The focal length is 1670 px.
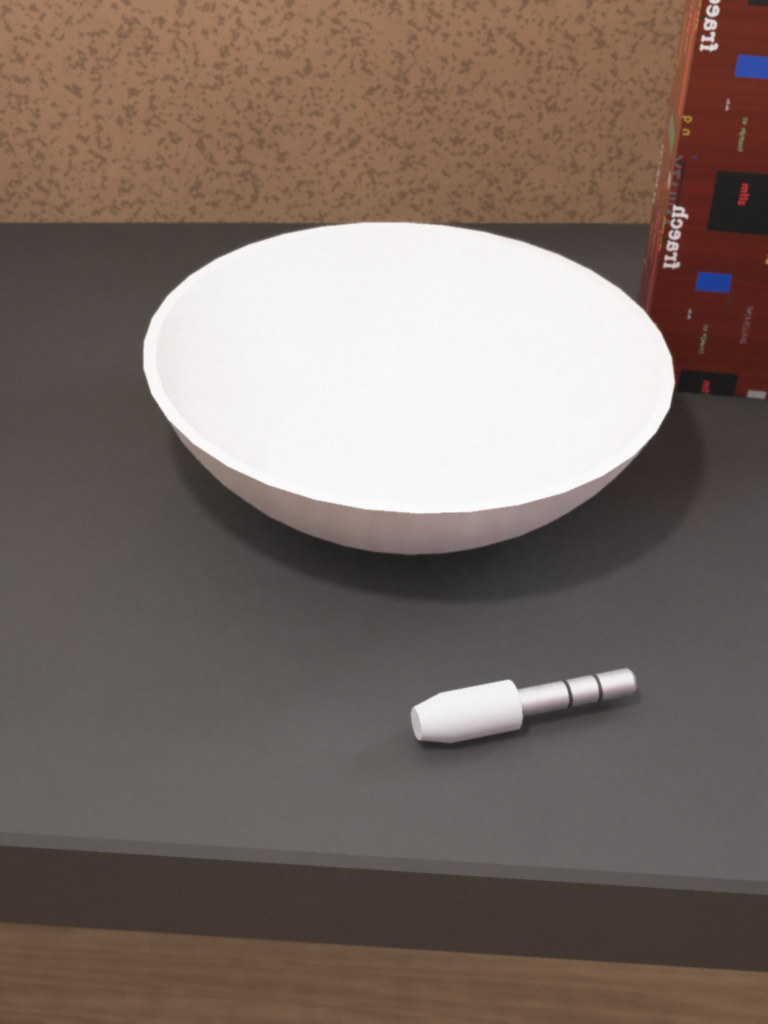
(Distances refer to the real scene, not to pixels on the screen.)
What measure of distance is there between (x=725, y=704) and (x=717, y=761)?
0.019 m

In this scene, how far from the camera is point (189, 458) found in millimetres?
462

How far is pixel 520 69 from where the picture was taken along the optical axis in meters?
0.543

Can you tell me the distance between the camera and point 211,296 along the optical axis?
46.4 centimetres

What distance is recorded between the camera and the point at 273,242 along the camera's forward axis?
0.478 metres

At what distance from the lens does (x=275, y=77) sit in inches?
21.17

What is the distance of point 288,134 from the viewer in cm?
55.0

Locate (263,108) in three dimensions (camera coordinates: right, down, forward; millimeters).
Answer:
(-39, -131, 544)

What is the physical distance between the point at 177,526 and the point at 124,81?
17.3 cm

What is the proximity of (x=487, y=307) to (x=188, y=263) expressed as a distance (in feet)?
0.368

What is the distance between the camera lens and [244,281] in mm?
473

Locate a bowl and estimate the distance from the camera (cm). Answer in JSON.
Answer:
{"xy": [407, 382], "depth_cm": 48.8}

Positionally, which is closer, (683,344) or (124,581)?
(124,581)

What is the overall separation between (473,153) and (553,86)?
34 mm

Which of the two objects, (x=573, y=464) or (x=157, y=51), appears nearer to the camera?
(x=573, y=464)

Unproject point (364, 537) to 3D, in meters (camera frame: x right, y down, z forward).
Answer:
(-0.005, 0.006, 0.398)

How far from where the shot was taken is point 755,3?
425 millimetres

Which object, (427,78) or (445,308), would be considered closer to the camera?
(445,308)
